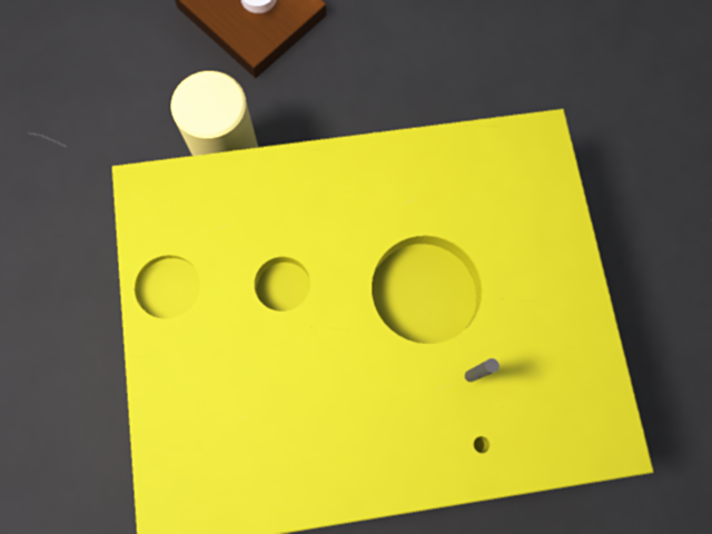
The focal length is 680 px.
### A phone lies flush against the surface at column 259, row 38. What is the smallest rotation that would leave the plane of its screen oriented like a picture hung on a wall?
90 degrees

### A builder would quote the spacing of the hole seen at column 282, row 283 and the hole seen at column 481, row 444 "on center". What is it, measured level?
10 centimetres

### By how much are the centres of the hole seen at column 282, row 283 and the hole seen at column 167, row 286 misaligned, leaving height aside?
5 centimetres

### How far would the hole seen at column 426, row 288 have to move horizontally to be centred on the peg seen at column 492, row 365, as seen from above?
4 centimetres

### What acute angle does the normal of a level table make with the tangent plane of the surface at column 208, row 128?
88 degrees

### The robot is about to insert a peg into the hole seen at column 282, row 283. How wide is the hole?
2 centimetres

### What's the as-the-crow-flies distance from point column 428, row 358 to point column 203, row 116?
14 centimetres

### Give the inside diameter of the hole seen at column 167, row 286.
3 centimetres

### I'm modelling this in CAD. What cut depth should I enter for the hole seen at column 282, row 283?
1 centimetre

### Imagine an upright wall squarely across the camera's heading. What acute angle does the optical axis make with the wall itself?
15 degrees

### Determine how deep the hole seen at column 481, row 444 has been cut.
1 centimetre

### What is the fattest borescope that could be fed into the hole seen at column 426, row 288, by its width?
5 centimetres

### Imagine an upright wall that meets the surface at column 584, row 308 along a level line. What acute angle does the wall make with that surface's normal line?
0 degrees

